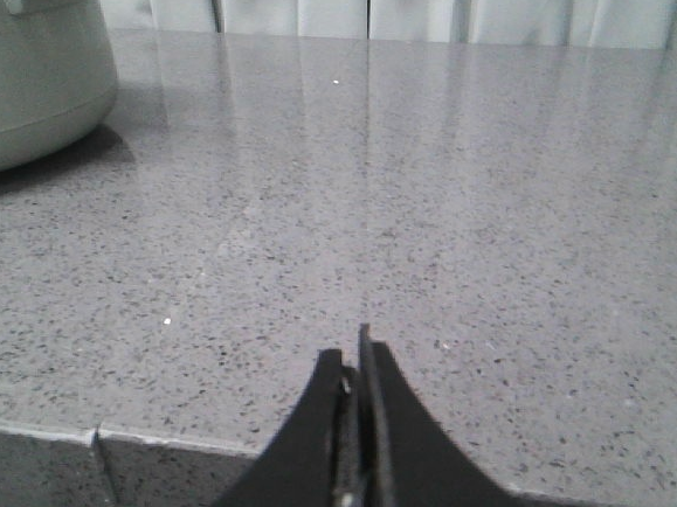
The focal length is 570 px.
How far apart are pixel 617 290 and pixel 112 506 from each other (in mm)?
224

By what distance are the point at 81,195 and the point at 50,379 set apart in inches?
6.21

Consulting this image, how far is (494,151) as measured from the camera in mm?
406

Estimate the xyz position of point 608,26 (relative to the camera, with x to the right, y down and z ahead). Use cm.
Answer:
(31.8, -26.8, 67.2)

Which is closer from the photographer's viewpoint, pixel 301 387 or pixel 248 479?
pixel 248 479

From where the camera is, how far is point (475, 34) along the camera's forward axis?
702mm

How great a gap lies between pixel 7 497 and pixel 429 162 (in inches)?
11.49

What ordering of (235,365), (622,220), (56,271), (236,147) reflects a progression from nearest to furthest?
(235,365) < (56,271) < (622,220) < (236,147)

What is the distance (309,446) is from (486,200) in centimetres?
28.2

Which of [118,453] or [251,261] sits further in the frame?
[251,261]

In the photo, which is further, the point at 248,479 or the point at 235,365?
the point at 235,365

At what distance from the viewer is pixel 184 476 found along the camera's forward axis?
0.20 metres

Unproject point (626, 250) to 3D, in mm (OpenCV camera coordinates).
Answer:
(145, -2, 291)

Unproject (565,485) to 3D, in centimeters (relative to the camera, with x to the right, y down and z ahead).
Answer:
(6.9, 7.0, 17.8)

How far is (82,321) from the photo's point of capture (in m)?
0.24

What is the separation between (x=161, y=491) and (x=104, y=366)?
0.05 meters

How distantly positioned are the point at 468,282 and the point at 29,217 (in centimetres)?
23.9

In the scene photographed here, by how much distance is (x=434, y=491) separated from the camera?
68mm

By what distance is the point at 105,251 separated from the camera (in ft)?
0.96

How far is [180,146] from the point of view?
41.2 cm

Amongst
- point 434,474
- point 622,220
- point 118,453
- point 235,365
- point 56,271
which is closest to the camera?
point 434,474

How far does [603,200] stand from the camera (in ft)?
1.11

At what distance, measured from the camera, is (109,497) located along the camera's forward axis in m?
0.20
